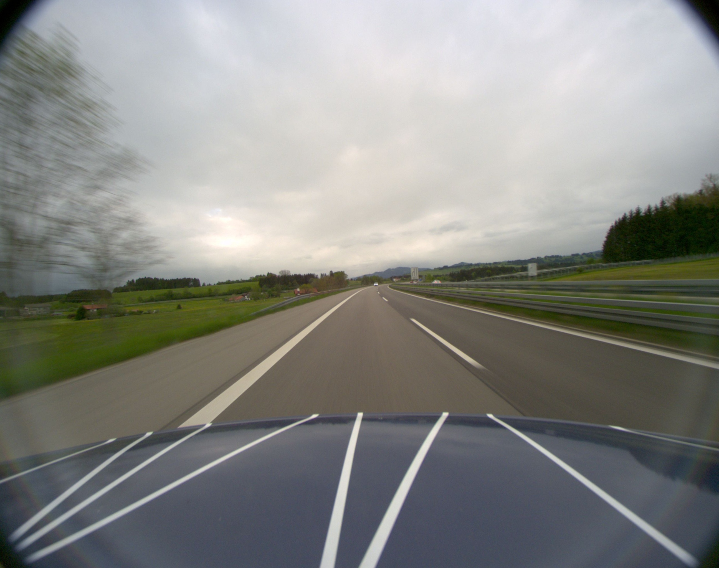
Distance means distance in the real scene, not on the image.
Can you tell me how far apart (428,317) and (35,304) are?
534 inches

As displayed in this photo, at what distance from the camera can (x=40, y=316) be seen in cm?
778

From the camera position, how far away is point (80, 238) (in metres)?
9.87

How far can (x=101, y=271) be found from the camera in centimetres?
1004

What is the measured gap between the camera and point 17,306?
6983 mm

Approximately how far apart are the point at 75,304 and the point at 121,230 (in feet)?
11.4

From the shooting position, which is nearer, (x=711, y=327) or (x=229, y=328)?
(x=711, y=327)

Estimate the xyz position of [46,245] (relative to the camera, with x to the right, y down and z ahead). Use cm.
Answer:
(-1033, -137, 828)

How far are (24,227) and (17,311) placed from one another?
7.83 ft

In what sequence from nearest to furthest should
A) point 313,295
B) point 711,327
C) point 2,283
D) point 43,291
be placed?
point 711,327
point 2,283
point 43,291
point 313,295

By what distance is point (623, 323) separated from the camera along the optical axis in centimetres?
639

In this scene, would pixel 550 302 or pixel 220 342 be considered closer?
pixel 220 342

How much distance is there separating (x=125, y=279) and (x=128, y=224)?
2350 millimetres

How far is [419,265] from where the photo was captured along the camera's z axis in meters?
42.1

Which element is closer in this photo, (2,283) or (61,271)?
(2,283)

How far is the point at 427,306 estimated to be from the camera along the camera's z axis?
55.4 ft

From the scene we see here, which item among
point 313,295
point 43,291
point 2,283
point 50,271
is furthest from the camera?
point 313,295

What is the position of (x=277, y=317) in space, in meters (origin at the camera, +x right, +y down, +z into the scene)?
(-4.46, 1.62, 13.48)

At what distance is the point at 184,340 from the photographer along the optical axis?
297 inches

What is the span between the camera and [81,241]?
999 centimetres

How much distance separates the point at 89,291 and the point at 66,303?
1.01 meters

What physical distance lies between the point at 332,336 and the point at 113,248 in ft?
35.4

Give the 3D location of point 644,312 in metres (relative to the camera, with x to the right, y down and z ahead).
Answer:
(6.87, 0.62, 6.12)
